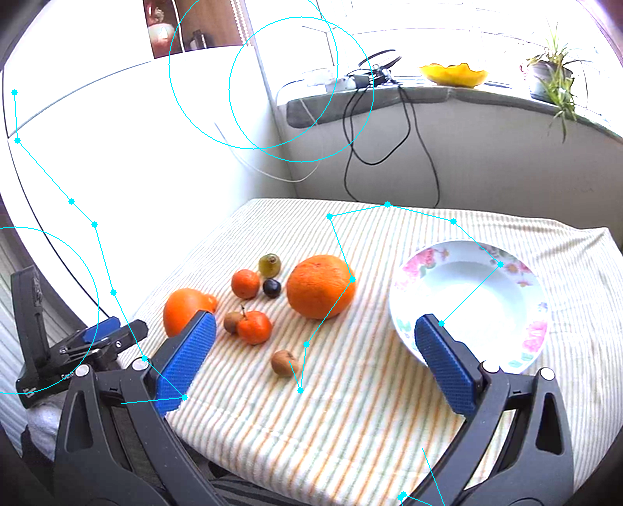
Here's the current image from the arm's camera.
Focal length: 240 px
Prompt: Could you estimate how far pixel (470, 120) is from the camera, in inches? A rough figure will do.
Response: 15 inches

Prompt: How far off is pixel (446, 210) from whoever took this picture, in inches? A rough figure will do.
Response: 14 inches

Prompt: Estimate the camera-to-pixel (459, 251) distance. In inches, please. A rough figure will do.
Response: 10 inches

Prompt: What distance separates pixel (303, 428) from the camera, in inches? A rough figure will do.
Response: 6 inches

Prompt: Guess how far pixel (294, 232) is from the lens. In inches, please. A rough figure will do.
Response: 16 inches

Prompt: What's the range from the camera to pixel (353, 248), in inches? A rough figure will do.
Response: 13 inches

